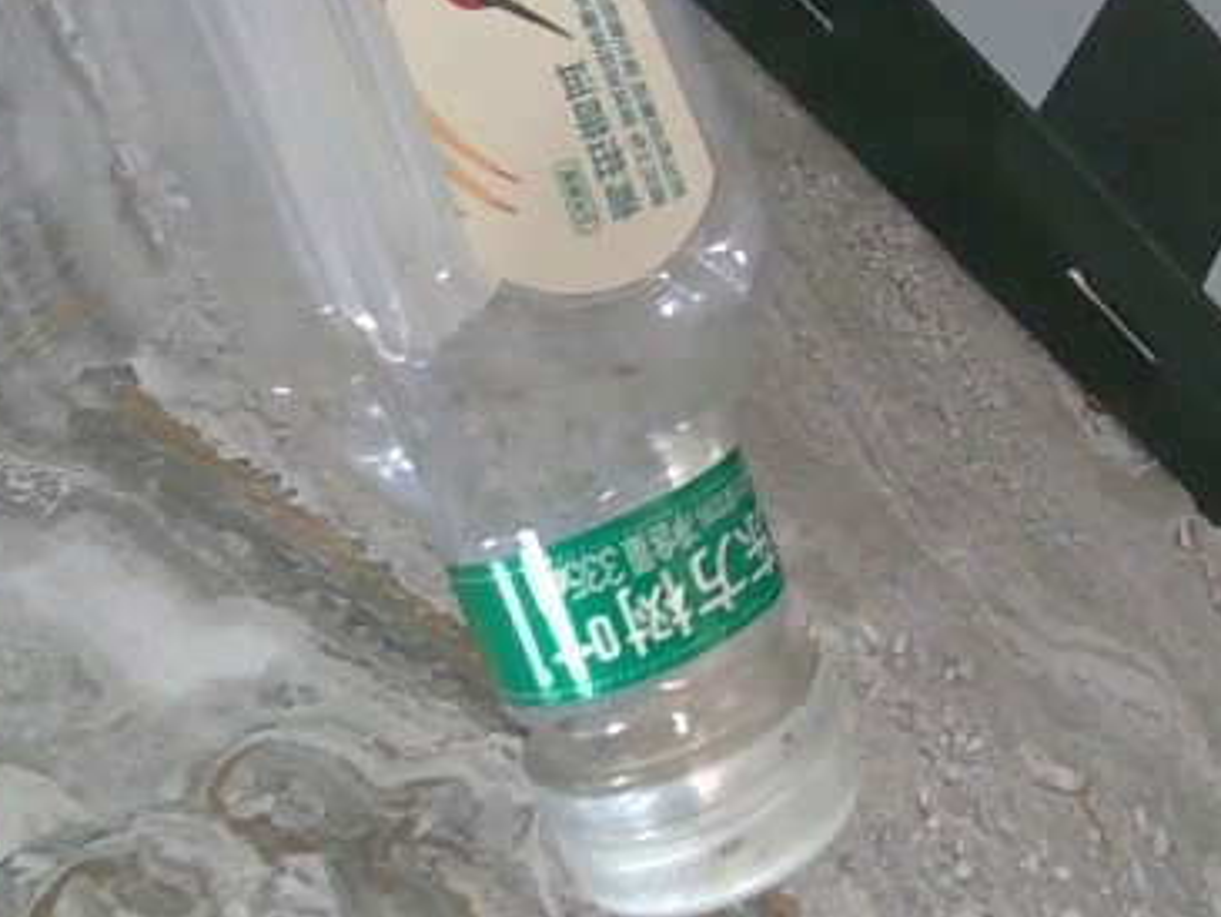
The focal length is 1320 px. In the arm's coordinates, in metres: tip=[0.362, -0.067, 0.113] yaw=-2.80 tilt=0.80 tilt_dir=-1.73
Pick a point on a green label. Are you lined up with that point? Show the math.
Green label: pixel (587, 614)
Going straight down, the gripper lands at: (313, 713)
Gap right in the image ~ 0.020 m
Gap up in the image ~ 0.013 m
Image right, in the arm's axes = (cos(yaw), sin(yaw)) = (cos(-2.80), sin(-2.80)) = (-0.942, -0.335)
Image up, in the arm's axes = (-sin(yaw), cos(yaw)) = (0.335, -0.942)
Move = gap right * image right + gap up * image up = 0.020 * (-0.942, -0.335) + 0.013 * (0.335, -0.942) = (-0.014, -0.019) m
New position = tip + move = (0.362, -0.067) + (-0.014, -0.019) = (0.348, -0.086) m
Distance to move = sqrt((-0.014)**2 + (-0.019)**2) = 0.024 m
Lined up (within 0.02 m)? 0.024 >= 0.02, so no
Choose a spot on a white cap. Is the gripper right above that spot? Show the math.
White cap: pixel (700, 841)
Going straight down, the gripper lands at: (313, 713)
Gap right in the image ~ 0.035 m
Gap up in the image ~ -0.012 m
Image right, in the arm's axes = (cos(yaw), sin(yaw)) = (cos(-2.80), sin(-2.80)) = (-0.942, -0.335)
Image up, in the arm's axes = (-sin(yaw), cos(yaw)) = (0.335, -0.942)
Move = gap right * image right + gap up * image up = 0.035 * (-0.942, -0.335) + (-0.012) * (0.335, -0.942) = (-0.037, 0.000) m
New position = tip + move = (0.362, -0.067) + (-0.037, 0.000) = (0.325, -0.067) m
Distance to move = sqrt((-0.037)**2 + 0.000**2) = 0.037 m
Lined up (within 0.02 m)? 0.037 >= 0.02, so no
